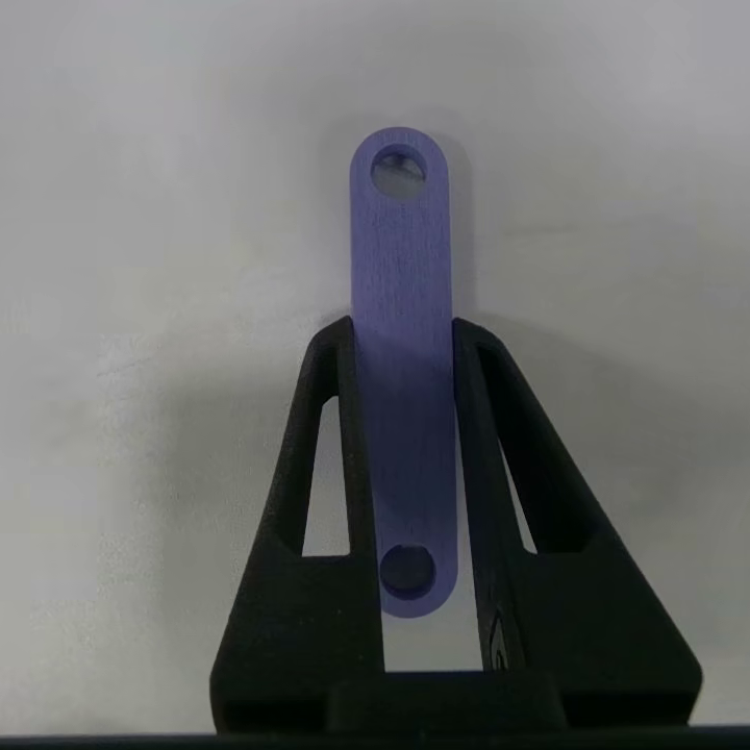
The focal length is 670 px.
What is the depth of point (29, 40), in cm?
13.3
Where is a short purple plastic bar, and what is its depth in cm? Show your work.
Pixel: (398, 225)
Edge pixels: (397, 127), (411, 616)
Span in pixels = √((411 - 397)² + (616 - 127)²) = 489 px
True span ≈ 8.8 cm
Distance = focal length × true span / span in pixels = 670 × 8.8 / 489 = 12.1 cm
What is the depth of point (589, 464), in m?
0.129
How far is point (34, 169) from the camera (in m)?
0.132
